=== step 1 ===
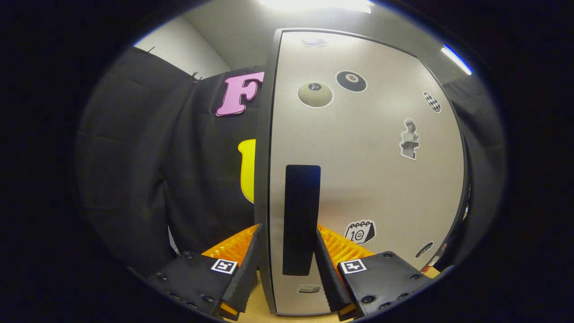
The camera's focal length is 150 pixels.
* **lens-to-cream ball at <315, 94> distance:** 17.3 centimeters
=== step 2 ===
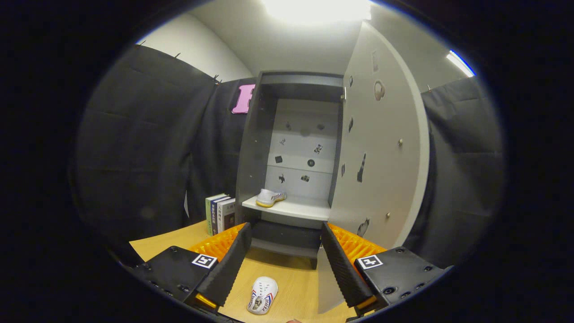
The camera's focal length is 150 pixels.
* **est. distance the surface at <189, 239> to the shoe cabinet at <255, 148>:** 66.5 centimeters
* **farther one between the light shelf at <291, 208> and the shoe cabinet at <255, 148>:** the shoe cabinet
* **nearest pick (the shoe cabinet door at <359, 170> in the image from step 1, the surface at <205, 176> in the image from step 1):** the shoe cabinet door at <359, 170> in the image from step 1
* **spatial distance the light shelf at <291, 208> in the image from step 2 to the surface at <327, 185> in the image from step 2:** 28.0 centimeters
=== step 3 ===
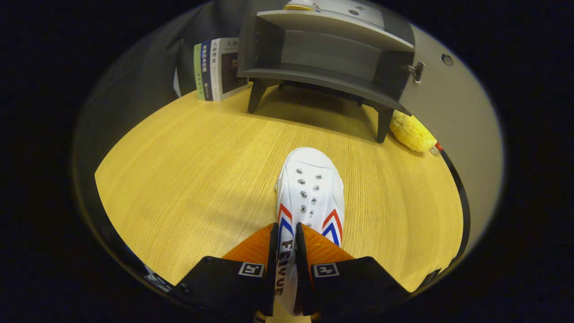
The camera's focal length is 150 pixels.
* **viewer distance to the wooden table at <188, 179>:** 20.2 centimeters
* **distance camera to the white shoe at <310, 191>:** 16.0 centimeters
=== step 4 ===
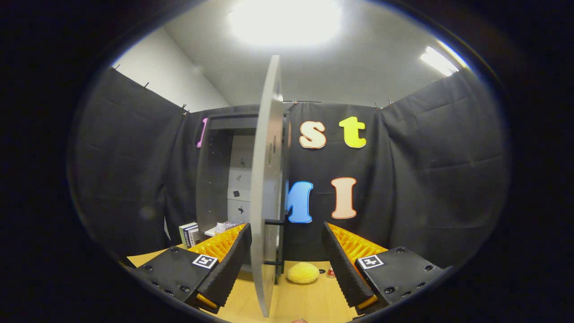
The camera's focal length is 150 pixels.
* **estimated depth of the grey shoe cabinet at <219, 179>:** 74.0 centimeters
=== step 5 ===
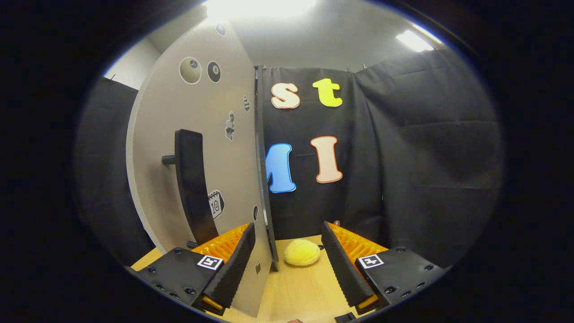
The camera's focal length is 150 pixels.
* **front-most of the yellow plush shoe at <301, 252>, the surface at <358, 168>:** the yellow plush shoe at <301, 252>
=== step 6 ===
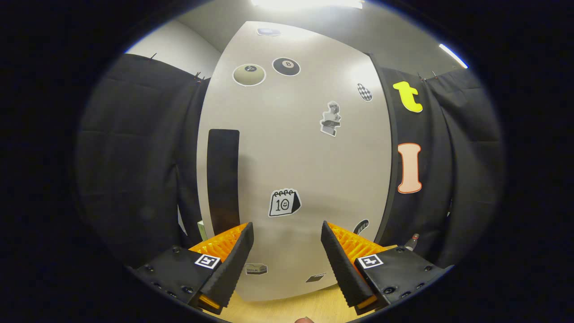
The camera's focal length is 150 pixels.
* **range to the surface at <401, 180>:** 56.7 centimeters
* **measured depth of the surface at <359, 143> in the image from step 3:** 29.2 centimeters
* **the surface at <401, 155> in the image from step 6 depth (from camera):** 57.0 centimeters
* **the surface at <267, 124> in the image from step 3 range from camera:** 30.4 centimeters
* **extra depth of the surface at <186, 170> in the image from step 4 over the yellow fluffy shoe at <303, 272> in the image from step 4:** 49.5 centimeters
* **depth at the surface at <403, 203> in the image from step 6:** 56.1 centimeters
